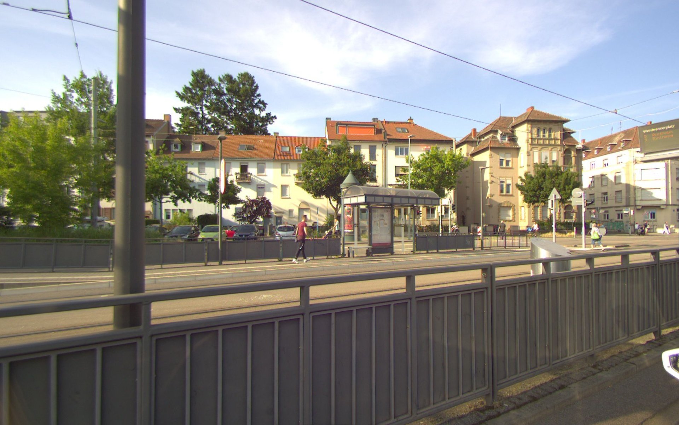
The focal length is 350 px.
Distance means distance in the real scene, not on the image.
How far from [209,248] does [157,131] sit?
42.7m

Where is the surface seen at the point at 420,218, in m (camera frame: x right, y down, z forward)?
(10.80, 0.47, 48.10)

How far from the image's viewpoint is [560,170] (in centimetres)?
4186

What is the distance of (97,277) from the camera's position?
28.6 feet

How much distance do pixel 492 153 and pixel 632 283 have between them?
5248 centimetres

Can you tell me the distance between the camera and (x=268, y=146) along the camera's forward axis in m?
49.7

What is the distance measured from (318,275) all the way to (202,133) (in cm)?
4744

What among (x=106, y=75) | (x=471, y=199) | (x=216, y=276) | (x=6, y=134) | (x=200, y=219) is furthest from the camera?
(x=471, y=199)

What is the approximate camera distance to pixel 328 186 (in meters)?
38.8

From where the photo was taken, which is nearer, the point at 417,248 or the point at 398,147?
the point at 417,248

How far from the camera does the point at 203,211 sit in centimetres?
4116

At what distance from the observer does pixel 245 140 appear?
166 feet

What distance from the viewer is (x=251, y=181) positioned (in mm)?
47700

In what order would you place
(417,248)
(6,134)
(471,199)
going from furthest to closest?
(471,199) > (6,134) > (417,248)

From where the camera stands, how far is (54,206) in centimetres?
1891

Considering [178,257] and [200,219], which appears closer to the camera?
[178,257]

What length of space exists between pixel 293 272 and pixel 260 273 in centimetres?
100

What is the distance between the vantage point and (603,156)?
67.4m

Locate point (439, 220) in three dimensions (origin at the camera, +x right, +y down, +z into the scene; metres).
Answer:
(11.37, 0.56, 40.88)

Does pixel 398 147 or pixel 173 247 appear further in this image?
pixel 398 147

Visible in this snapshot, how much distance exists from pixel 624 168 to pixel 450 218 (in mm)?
39357

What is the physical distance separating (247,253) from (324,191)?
26.2 metres

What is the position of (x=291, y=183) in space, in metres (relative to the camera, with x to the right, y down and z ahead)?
(-7.00, -4.16, 48.34)
